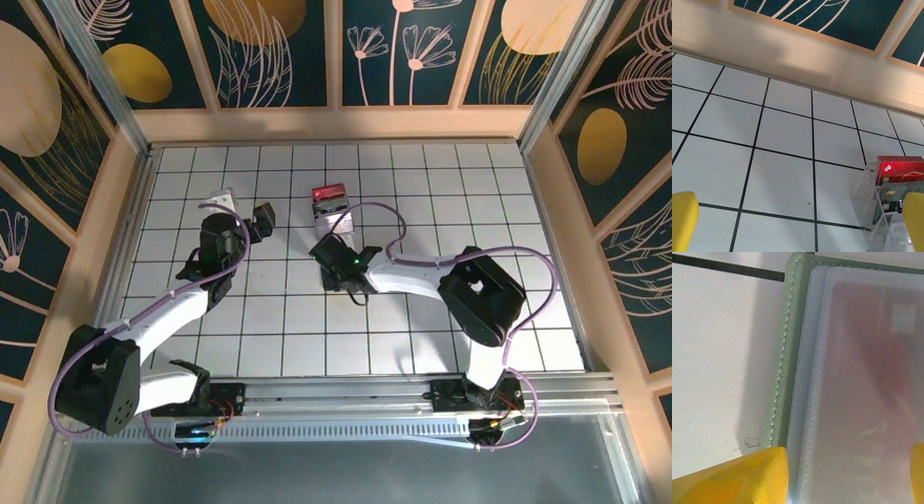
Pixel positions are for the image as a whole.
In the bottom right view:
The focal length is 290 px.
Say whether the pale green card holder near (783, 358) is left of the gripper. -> yes
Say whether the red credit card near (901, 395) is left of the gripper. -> no
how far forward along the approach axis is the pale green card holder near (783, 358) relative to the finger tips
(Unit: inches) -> 1.5 in
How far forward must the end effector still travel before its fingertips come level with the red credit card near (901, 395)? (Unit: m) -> 0.019 m
